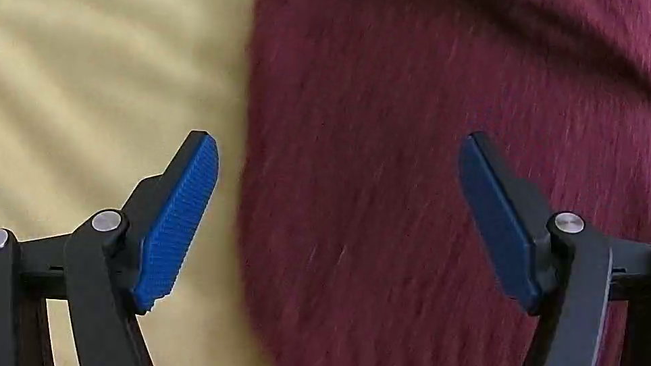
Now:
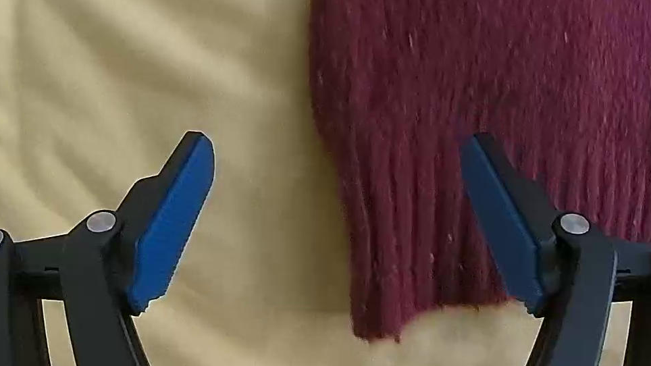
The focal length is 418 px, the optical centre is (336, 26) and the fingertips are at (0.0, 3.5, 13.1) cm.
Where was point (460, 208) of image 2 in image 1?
out of view
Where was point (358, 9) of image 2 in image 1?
[282, 238]
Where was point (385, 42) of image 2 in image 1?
[313, 265]
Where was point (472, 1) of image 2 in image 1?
[412, 197]
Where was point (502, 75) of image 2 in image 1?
[446, 266]
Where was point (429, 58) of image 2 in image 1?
[362, 269]
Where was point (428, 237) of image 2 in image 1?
out of view
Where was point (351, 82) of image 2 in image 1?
[279, 308]
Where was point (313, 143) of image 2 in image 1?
[250, 348]
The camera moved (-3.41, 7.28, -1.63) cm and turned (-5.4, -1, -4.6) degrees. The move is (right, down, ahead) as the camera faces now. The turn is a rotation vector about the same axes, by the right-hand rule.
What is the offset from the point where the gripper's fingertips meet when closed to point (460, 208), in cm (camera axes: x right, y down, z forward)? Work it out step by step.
Same point in image 1: out of view, so can't triangulate
Estimated depth: about 15.6 cm
Right of the camera: about 5.1 cm
Down from the camera: about 7.5 cm
Offset = (right, down, depth) - fingertips = (5.1, 7.5, 15.6) - (0.0, 3.5, 13.1) = (5.1, 4.0, 2.5) cm
Would the fingertips close on that exact spot? no
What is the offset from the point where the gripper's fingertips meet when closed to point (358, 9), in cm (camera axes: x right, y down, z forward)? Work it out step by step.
Same point in image 1: (282, 238)
Lens distortion: too large to triangulate
Estimated depth: about 17.9 cm
Right of the camera = (x - centre x) * depth / focal length = (358 - 336) * 17.9 / 418 = 0.9 cm
Down from the camera = (y - centre y) * depth / focal length = (9 - 26) * 17.9 / 418 = -0.7 cm
Offset = (right, down, depth) - fingertips = (0.9, -0.7, 17.9) - (0.0, 3.5, 13.1) = (0.9, -4.2, 4.8) cm
Would the fingertips close on that exact spot? no
